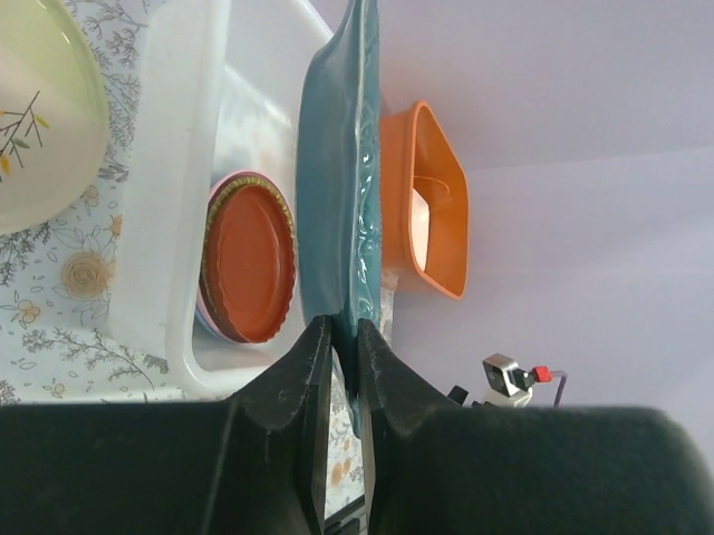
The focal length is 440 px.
camera depth of point 704,244: 80 centimetres.
closest between point 135,396 and point 406,123: Point 135,396.
point 626,254 vs point 537,86 nearer: Point 537,86.
